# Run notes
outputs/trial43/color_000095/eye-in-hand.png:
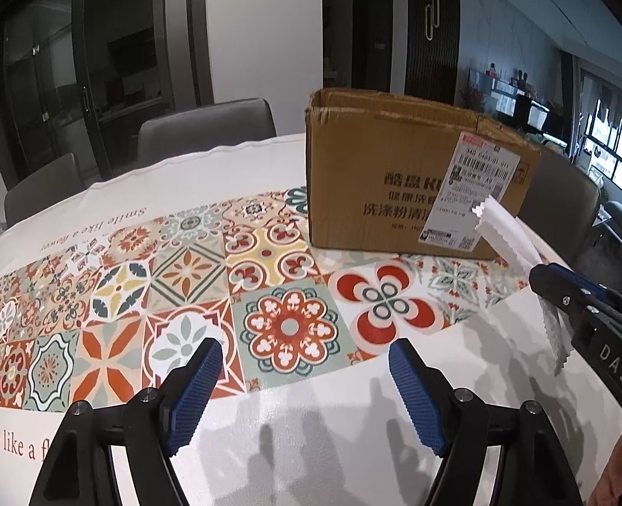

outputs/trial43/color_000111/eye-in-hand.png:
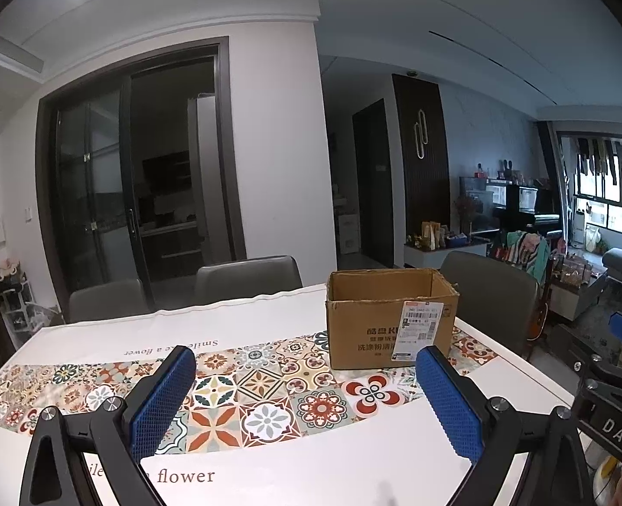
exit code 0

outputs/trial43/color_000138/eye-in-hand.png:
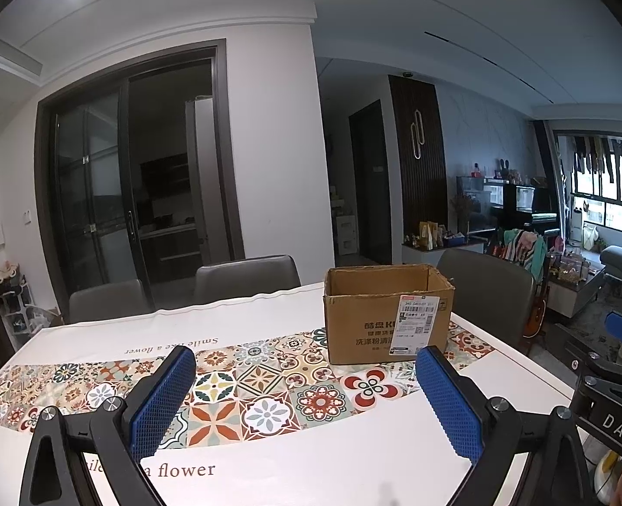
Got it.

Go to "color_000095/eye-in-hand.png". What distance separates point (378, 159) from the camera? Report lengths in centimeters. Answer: 21.2 centimetres.
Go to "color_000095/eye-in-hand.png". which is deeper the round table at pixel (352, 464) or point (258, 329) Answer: Point (258, 329).
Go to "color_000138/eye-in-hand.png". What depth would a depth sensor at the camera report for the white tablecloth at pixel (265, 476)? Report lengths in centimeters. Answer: 24.8 centimetres.
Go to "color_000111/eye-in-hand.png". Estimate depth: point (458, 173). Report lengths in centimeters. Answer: 278.7 centimetres.
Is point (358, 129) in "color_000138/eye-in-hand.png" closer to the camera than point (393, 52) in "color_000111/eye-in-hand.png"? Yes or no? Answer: No.
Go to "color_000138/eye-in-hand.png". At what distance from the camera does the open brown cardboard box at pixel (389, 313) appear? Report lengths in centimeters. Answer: 43.6 centimetres.
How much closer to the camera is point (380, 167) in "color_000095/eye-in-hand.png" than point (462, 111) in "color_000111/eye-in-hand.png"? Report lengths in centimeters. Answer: 241.3 centimetres.
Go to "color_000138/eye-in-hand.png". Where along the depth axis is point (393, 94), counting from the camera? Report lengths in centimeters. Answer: 243.5 centimetres.
